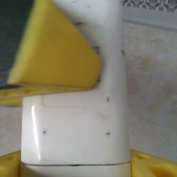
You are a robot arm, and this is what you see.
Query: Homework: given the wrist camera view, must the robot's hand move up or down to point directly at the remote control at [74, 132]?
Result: up
